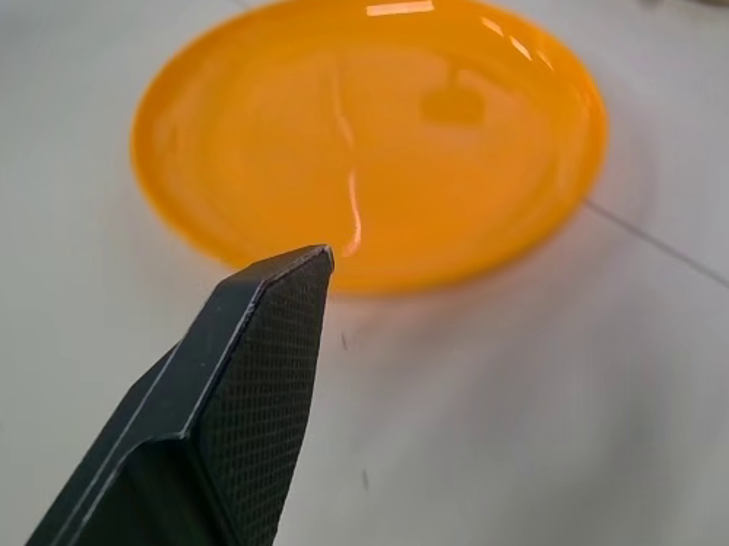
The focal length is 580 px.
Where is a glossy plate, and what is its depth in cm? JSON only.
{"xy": [352, 145], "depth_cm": 27.1}
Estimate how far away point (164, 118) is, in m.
0.26
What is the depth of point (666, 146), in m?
0.29
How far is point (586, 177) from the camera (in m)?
0.24
